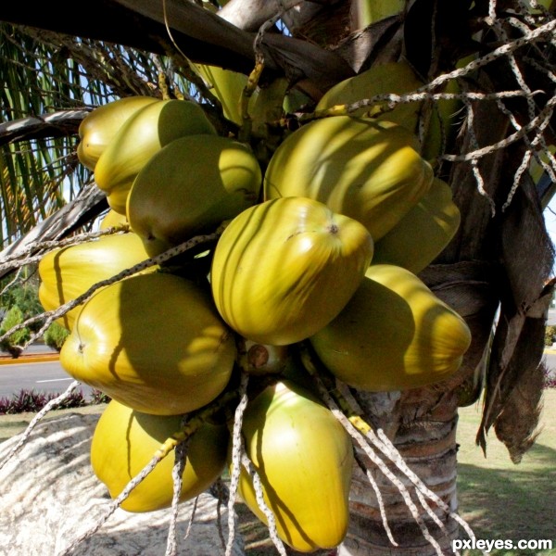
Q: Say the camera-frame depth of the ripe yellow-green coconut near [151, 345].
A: approx. 1.30 metres
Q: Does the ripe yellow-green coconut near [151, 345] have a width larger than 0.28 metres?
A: no
